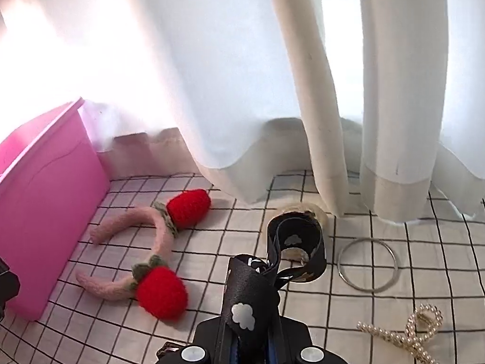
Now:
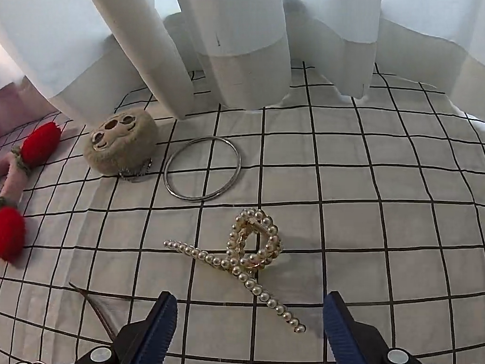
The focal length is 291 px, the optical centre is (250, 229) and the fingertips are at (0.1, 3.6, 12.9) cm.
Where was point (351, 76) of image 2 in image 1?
[469, 202]
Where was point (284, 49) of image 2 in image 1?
[429, 176]
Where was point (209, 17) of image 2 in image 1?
[394, 150]
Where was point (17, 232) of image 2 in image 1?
[184, 295]
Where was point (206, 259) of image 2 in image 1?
[390, 338]
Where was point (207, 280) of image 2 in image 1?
[383, 352]
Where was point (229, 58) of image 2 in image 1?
[399, 184]
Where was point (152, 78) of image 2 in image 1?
[331, 182]
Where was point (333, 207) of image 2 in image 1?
[459, 301]
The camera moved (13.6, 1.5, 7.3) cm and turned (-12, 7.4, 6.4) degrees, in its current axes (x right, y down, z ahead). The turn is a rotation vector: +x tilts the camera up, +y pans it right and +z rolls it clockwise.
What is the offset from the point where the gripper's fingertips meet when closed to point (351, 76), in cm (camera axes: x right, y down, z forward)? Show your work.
Same point in image 1: (469, 202)
Lens distortion: too large to triangulate
Depth ≈ 24.8 cm
Right of the camera ≈ 10.1 cm
Down from the camera ≈ -15.2 cm
Offset = (right, down, depth) − fingertips = (10.1, -15.2, 24.8) − (0.1, 3.6, 12.9) = (10.0, -18.8, 11.9) cm
Between the fingers? no
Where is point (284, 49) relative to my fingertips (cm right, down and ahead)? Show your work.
Same point in image 1: (429, 176)
Lens distortion: too large to triangulate
Depth ≈ 23.4 cm
Right of the camera ≈ 3.2 cm
Down from the camera ≈ -17.0 cm
Offset = (right, down, depth) − fingertips = (3.2, -17.0, 23.4) − (0.1, 3.6, 12.9) = (3.1, -20.6, 10.5) cm
Between the fingers? no
